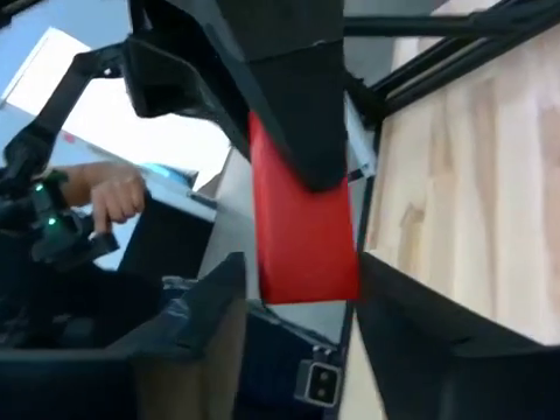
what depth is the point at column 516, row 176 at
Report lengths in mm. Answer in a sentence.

It's 406 mm away.

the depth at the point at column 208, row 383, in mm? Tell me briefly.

Approximately 61 mm.

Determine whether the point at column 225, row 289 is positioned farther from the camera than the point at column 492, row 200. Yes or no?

no

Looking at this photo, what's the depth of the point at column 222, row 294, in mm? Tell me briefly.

About 77 mm from the camera.

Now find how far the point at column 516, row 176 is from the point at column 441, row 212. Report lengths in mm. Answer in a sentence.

I get 91 mm.

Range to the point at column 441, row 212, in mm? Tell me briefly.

Maybe 470 mm.

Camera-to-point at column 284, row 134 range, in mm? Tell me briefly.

Around 97 mm.

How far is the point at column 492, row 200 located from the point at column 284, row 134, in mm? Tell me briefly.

Close to 394 mm.

